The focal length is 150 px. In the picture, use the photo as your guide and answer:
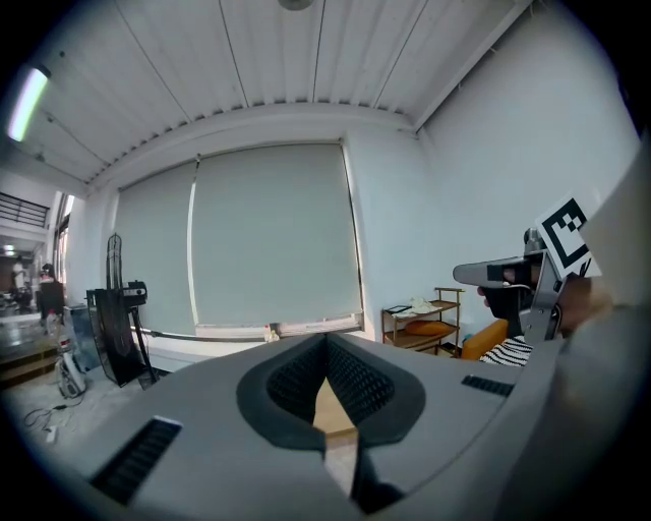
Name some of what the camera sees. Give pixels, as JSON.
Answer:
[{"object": "tabletop", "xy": [328, 406]}]

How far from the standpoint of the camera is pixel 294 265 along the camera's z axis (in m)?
1.616

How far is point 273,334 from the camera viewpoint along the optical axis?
1403 mm

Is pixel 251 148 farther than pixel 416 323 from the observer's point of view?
Yes

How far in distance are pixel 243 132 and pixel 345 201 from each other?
1569 mm

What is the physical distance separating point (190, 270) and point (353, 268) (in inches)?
74.83

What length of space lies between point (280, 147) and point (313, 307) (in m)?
2.018

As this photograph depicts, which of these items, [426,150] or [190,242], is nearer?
[190,242]

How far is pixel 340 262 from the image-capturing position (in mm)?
1682

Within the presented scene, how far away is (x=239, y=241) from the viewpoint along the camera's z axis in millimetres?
1559

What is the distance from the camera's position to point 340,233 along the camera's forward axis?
1.707m

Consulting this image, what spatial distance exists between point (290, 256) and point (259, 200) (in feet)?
2.416

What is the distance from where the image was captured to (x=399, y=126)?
5.626 feet

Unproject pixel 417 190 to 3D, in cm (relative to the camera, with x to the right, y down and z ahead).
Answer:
(112.0, -81.2, 167.9)

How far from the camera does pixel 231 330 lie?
5.191 ft

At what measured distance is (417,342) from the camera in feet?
3.741

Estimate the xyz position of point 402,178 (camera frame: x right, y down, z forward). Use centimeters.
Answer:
(91.4, -94.7, 166.5)
